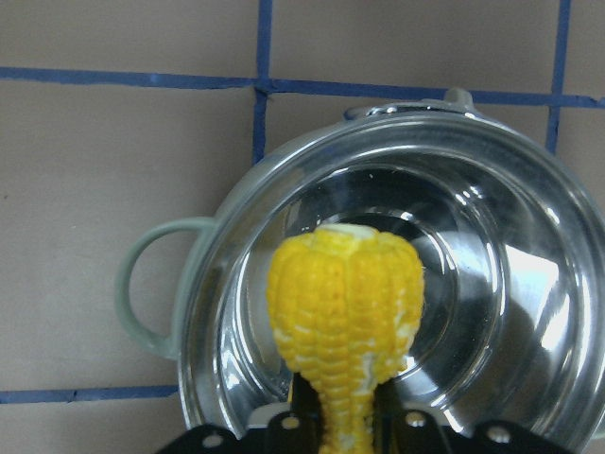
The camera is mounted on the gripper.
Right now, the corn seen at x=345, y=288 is 5 cm from the gripper tips.
